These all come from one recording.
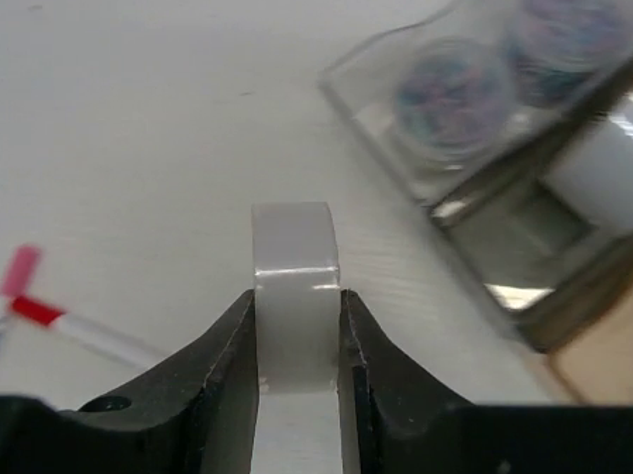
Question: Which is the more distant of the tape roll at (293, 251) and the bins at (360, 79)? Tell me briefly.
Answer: The bins are farther.

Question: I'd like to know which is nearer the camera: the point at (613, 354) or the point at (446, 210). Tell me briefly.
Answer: The point at (446, 210), by the look of it.

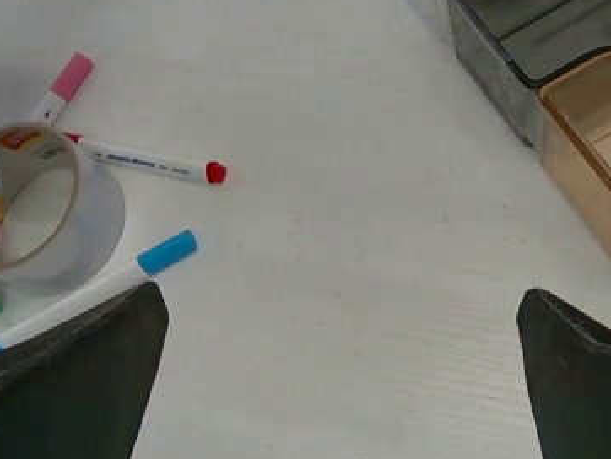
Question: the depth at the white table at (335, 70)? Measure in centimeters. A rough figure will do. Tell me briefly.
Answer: Estimated at 38 centimetres.

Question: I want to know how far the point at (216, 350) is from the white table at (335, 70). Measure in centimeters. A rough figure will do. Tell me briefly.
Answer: It comes to 17 centimetres.

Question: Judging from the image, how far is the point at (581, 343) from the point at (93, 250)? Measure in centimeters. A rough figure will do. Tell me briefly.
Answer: About 31 centimetres.

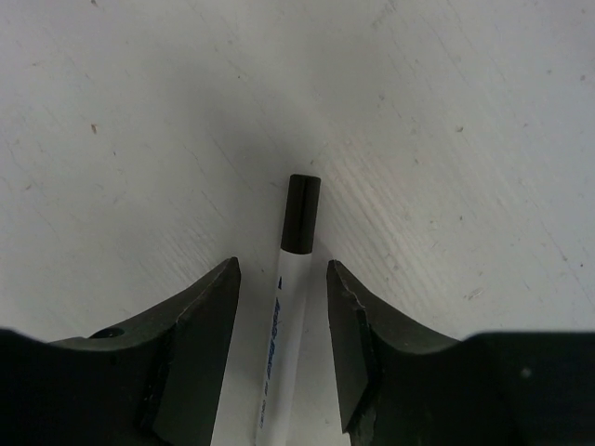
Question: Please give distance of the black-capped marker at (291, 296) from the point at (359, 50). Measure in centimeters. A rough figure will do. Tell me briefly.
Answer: That's roughly 10 centimetres.

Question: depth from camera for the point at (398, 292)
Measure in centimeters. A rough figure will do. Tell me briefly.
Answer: I'd say 15 centimetres.

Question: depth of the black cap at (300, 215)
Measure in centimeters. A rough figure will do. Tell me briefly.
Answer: Estimated at 14 centimetres.

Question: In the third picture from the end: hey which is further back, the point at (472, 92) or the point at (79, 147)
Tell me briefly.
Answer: The farther one is the point at (79, 147).

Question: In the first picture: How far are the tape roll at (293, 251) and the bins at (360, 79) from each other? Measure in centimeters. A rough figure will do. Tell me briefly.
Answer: roughly 20 centimetres

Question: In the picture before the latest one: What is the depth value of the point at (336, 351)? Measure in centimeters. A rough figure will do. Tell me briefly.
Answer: Maybe 32 centimetres.

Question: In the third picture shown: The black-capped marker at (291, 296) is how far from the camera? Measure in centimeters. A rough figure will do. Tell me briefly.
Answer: The depth is 14 centimetres.

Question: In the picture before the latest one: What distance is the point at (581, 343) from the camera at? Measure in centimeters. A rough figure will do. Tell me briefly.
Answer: Estimated at 11 centimetres.

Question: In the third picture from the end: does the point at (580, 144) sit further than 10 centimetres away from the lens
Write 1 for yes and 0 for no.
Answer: 1

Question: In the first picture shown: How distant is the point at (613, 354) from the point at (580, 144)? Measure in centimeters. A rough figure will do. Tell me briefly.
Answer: Best guess: 12 centimetres.

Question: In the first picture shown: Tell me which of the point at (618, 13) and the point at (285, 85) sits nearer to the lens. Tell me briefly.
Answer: The point at (618, 13) is nearer.

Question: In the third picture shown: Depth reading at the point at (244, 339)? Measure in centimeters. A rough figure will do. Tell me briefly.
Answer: It's about 15 centimetres away.

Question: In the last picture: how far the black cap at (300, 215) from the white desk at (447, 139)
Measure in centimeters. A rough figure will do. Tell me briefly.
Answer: Around 7 centimetres, point to point.

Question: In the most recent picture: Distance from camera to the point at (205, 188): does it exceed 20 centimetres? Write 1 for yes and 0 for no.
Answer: 0

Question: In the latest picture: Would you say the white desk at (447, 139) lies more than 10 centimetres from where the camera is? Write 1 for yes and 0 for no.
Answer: 1

